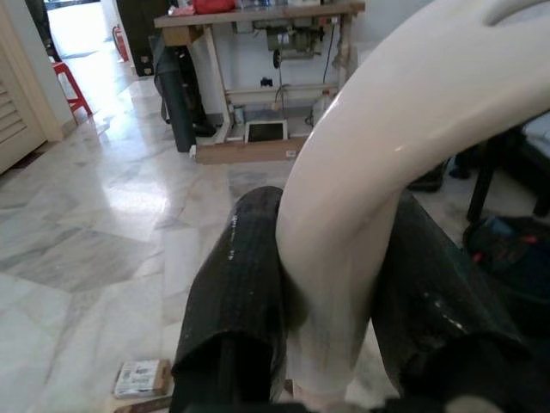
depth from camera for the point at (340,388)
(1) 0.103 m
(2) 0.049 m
1
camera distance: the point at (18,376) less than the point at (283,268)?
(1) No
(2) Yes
1
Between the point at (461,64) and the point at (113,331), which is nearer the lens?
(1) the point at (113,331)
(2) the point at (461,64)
2
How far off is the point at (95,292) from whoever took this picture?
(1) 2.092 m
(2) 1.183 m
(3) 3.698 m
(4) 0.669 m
2
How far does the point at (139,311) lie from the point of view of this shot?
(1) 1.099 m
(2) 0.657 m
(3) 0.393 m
1
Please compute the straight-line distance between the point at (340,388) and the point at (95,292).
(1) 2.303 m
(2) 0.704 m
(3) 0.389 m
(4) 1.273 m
4
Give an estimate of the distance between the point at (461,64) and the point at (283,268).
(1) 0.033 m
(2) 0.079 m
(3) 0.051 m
3
